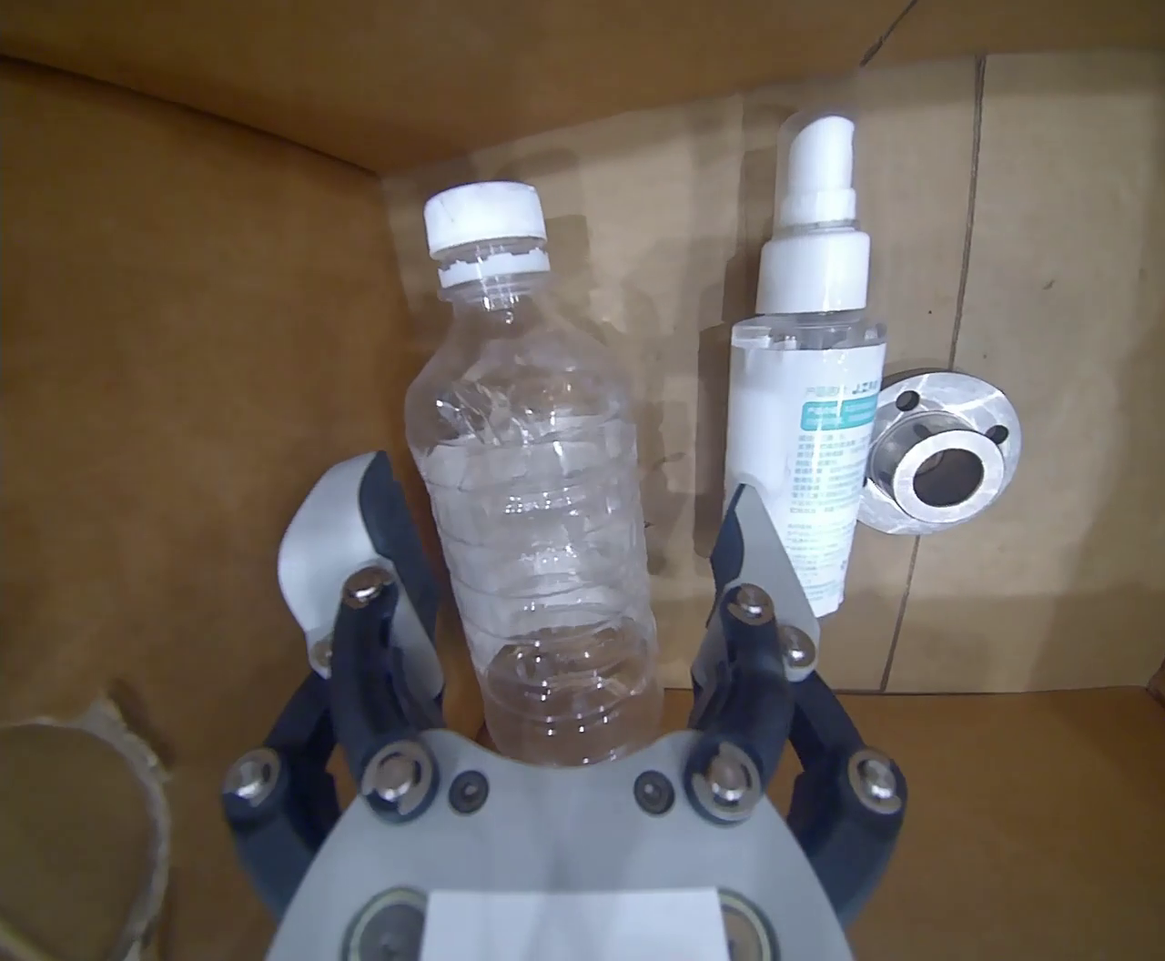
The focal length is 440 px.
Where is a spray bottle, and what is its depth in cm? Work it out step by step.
Position in the image: (806, 361)
Edge pixels: (732, 353), (881, 373)
Apparent span = √((881 − 732)² + (373 − 353)²) = 150 px
True span ≈ 3.8 cm
Depth = focal length × true span / apparent span = 440 × 3.8 / 150 = 11.1 cm
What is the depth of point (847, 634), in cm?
17.1
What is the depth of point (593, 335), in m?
0.149
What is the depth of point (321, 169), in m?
0.124
